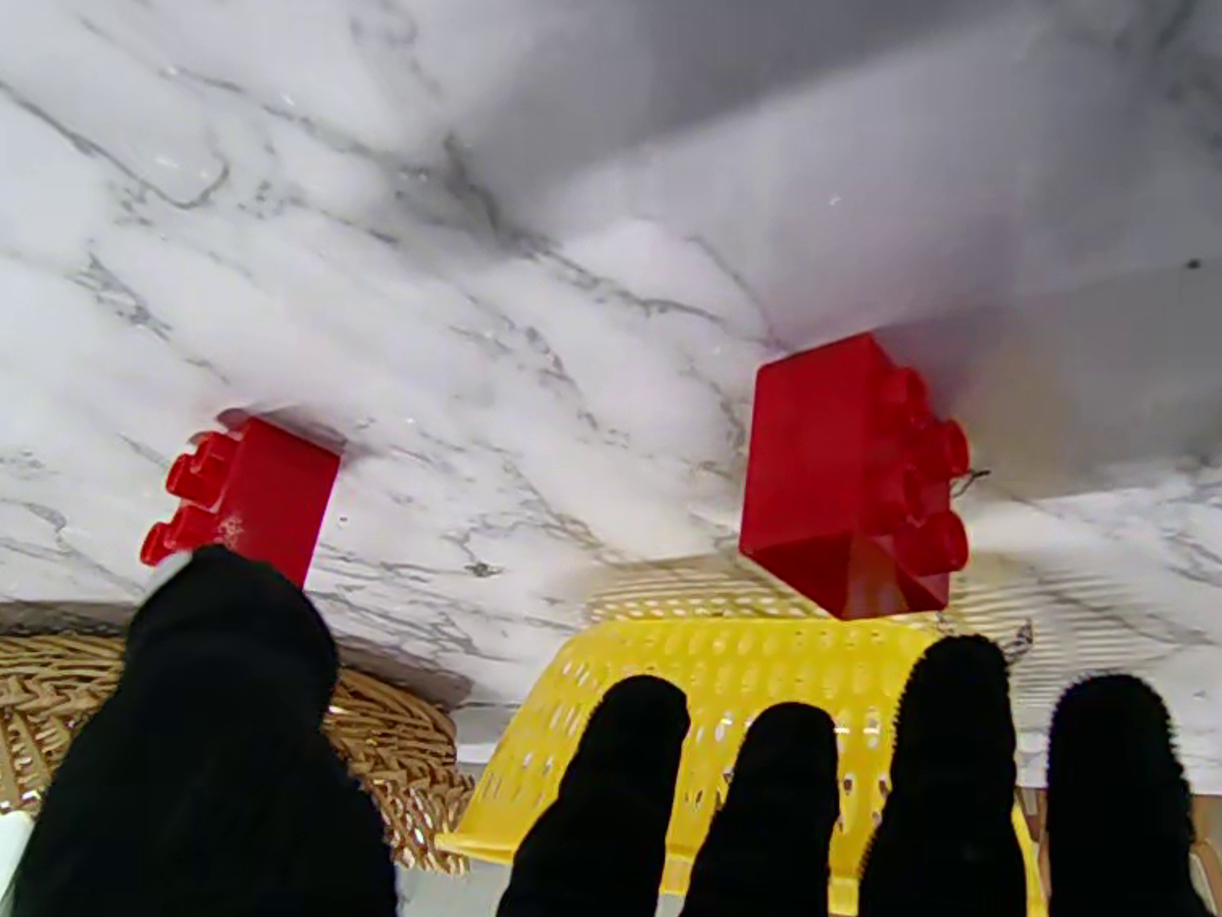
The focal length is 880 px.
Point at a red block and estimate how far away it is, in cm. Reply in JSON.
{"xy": [856, 457], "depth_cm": 12.1}
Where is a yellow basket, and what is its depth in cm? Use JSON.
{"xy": [749, 664], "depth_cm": 21.9}
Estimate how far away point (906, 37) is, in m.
0.085
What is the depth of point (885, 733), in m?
0.198
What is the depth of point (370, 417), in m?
0.168
